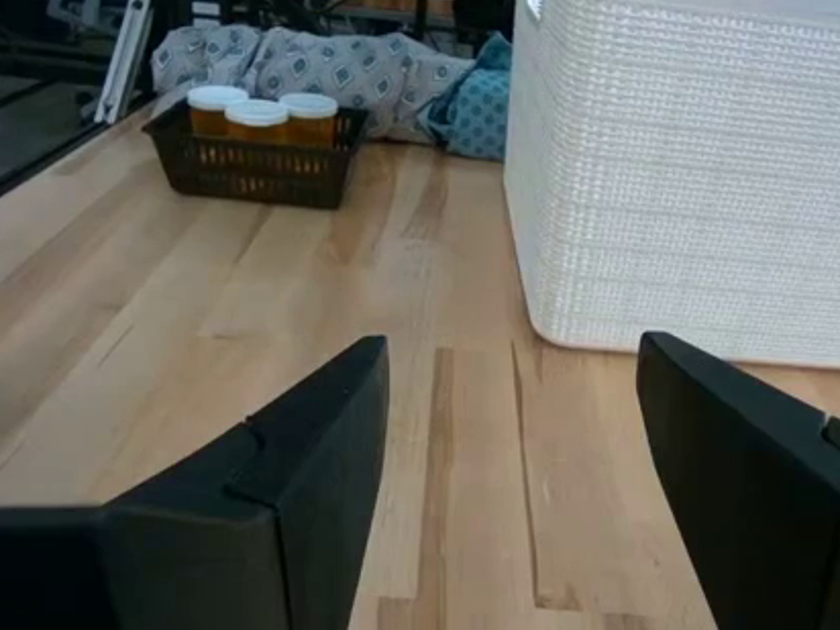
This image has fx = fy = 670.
> Relative to my gripper, is the small black basket at x=217, y=168 on the left or the right?
left
> Range to the white basket at x=816, y=158 (inches)? Number only.
12.7
> How far to go forward till I'm level with the small black basket at x=217, y=168 (inches)? Number only.
15.1
> Looking at the gripper, is the white basket at x=816, y=158 off to its left or its right?
right
